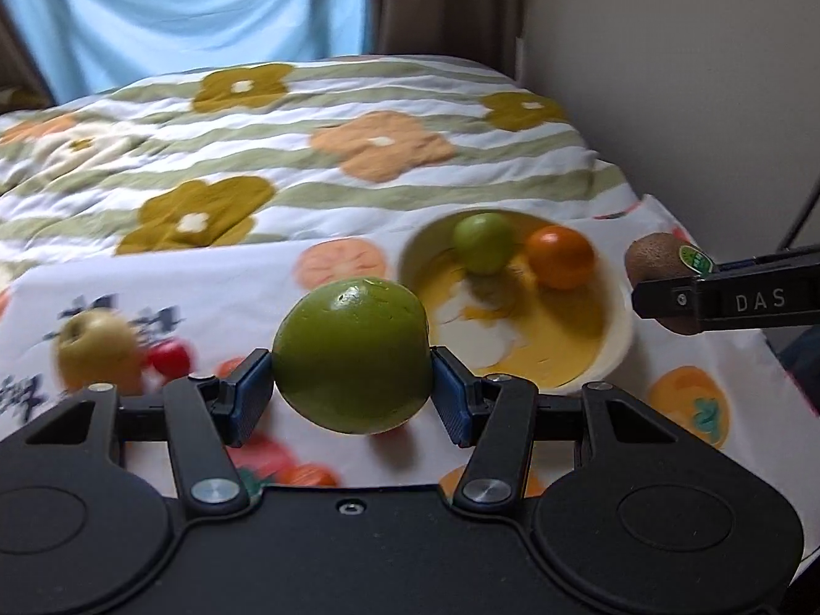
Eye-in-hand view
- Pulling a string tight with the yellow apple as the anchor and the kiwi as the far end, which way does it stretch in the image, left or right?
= right
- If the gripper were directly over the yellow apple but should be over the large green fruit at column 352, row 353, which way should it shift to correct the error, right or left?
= right
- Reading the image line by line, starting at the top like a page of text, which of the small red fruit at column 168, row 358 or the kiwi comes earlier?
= the kiwi
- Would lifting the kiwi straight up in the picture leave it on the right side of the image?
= yes
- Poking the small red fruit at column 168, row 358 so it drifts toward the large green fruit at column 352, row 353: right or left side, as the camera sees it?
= left
